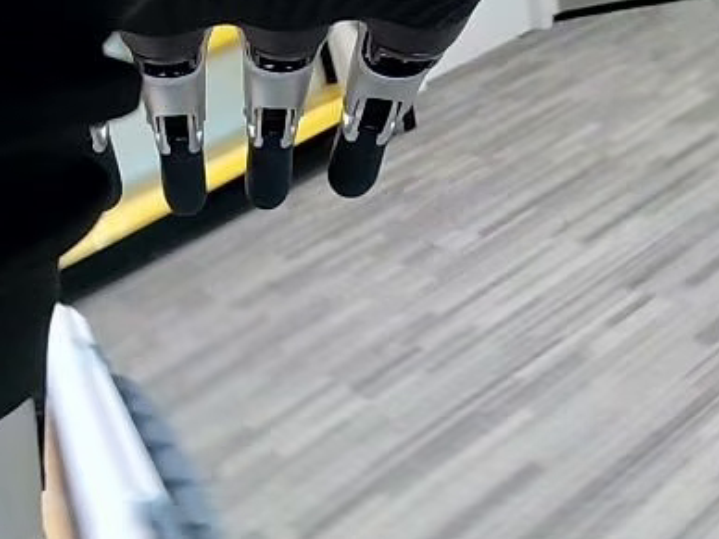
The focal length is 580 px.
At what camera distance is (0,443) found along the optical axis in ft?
0.195

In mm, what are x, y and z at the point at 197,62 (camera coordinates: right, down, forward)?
(-41, -52, 145)

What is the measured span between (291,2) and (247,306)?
1.130 m

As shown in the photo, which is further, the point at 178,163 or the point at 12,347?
the point at 178,163

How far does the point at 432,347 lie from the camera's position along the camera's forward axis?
3.042ft

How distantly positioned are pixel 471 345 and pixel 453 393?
0.106m

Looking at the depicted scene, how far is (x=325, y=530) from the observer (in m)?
0.669

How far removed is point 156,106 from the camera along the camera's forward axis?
153mm

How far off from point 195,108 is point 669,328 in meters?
0.822

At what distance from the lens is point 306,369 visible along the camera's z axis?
95.3 cm

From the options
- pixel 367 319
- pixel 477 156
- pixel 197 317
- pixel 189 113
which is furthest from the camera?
pixel 477 156

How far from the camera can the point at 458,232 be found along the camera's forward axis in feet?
3.990

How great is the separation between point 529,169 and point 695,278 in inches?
20.33

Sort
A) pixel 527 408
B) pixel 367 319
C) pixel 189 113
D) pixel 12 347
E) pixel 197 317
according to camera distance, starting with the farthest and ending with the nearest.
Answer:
pixel 197 317
pixel 367 319
pixel 527 408
pixel 189 113
pixel 12 347

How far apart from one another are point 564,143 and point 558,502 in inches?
38.91

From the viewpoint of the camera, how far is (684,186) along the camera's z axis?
1147mm

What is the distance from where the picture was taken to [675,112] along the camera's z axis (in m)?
1.424

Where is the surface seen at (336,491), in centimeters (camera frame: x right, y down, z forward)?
(-2.9, 27.5, 71.9)

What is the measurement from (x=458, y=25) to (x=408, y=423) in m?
0.727

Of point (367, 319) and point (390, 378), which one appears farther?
point (367, 319)

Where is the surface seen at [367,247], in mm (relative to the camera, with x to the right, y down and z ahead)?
(15, -47, 1272)

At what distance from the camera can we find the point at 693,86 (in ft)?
4.986

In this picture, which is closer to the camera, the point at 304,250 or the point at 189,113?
the point at 189,113
